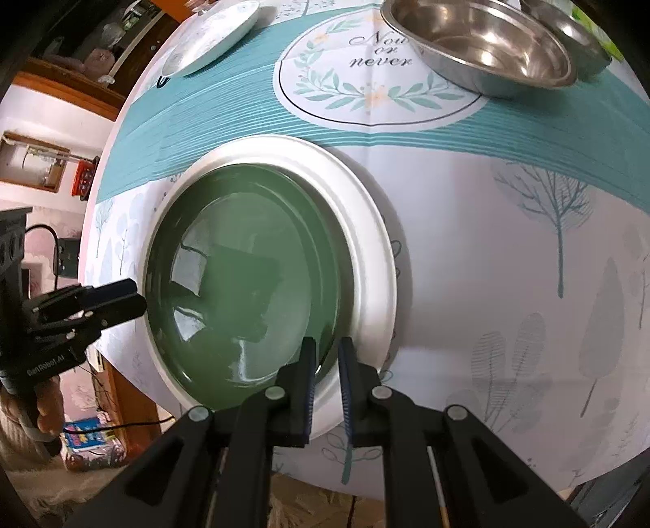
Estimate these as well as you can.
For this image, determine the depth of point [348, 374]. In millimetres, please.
approximately 90 millimetres
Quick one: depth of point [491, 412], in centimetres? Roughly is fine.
approximately 11 centimetres
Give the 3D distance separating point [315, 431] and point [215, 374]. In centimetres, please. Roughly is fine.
approximately 8 centimetres
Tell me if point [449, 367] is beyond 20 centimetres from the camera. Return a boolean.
false
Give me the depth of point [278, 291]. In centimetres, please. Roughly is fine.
approximately 15 centimetres
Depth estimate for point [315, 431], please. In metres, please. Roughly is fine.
approximately 0.13 metres
